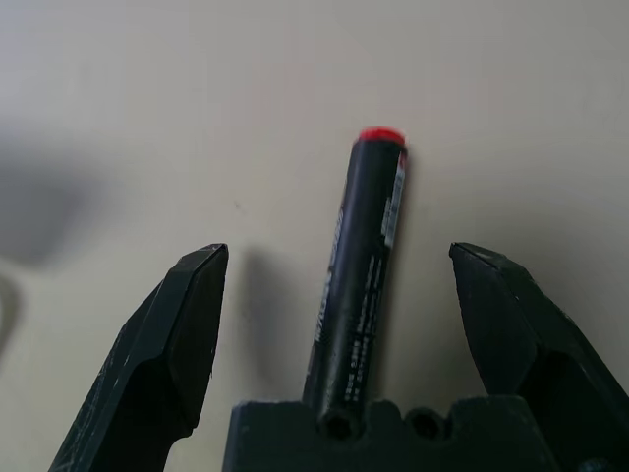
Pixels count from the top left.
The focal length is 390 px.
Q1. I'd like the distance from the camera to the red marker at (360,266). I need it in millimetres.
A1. 113 millimetres

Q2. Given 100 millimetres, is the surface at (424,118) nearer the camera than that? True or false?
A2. false

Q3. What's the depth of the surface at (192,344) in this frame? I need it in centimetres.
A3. 9 centimetres

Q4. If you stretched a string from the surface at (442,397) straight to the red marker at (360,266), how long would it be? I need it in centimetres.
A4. 4 centimetres

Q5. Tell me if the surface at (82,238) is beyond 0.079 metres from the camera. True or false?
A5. true

